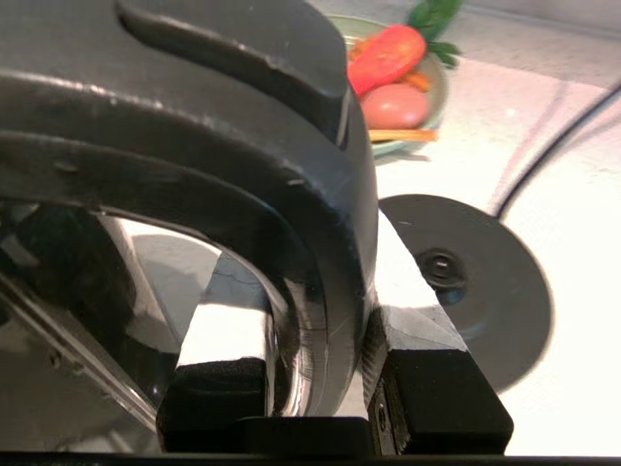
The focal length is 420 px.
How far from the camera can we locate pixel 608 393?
0.256 meters

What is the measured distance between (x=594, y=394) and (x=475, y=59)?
312 mm

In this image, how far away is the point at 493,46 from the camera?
41.0 cm

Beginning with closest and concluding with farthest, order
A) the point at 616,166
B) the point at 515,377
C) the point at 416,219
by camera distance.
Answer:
the point at 515,377 < the point at 416,219 < the point at 616,166

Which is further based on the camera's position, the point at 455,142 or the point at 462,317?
the point at 455,142

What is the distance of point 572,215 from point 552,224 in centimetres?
2.2

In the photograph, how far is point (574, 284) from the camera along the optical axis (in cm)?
30.2

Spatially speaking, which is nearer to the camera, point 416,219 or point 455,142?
point 416,219

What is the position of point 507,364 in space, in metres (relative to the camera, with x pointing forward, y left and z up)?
(0.247, -0.111, -0.075)

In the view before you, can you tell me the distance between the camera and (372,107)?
0.343 metres

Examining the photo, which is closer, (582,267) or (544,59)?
(582,267)

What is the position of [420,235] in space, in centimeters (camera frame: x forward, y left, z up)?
(29.5, -7.5, -0.2)

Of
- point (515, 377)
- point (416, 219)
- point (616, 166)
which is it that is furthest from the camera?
point (616, 166)

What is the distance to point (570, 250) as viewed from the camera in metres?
0.320

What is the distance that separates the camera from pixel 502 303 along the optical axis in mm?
267

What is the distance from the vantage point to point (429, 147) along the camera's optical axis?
1.236 feet

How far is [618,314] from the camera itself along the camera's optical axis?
0.289 metres

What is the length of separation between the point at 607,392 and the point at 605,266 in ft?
0.314

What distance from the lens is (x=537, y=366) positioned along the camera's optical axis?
0.847 feet

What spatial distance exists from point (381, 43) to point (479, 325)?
0.835 feet

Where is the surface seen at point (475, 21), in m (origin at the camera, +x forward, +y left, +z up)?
(0.397, -0.149, 0.192)

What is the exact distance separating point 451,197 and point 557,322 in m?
0.115

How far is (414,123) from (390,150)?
32 mm
